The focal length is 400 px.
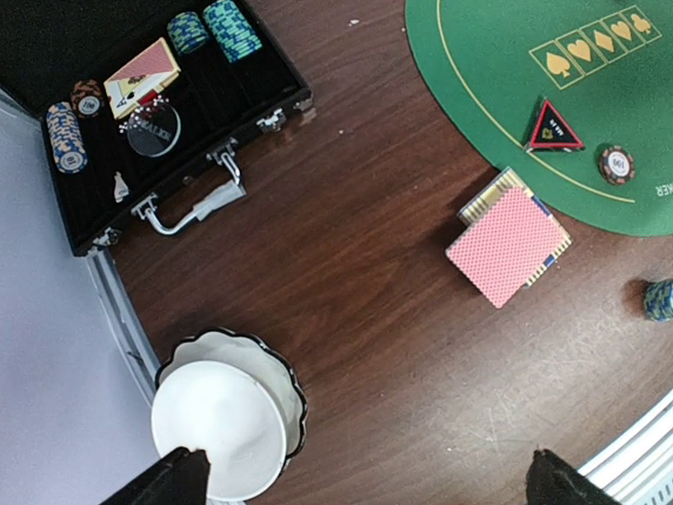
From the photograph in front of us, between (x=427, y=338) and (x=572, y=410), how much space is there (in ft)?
0.539

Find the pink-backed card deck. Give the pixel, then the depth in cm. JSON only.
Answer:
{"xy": [510, 245], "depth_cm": 30.6}

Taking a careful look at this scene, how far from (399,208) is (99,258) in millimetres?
340

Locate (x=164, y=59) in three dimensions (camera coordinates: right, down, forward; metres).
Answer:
(-0.195, -0.218, 0.383)

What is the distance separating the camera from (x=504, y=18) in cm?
37.2

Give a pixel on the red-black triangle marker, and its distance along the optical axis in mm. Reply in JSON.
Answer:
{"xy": [553, 127], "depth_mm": 337}

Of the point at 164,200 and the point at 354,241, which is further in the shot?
the point at 164,200

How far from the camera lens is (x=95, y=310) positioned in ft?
1.279

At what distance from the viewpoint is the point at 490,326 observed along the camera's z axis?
0.333m

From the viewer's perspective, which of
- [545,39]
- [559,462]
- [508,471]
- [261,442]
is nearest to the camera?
[559,462]

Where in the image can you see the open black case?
(42, 13)

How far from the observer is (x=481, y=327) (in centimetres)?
33.4

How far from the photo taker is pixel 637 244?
0.324 m

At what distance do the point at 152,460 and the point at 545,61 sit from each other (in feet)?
1.960

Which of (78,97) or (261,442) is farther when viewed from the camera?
(78,97)

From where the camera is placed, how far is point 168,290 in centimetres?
37.5

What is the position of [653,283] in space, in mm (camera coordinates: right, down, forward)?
(326, 28, 316)

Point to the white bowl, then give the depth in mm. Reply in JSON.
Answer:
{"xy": [225, 413], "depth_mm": 284}

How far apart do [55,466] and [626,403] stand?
51.8 cm

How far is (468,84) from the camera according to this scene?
36.5cm

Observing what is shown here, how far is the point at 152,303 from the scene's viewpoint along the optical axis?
1.230ft
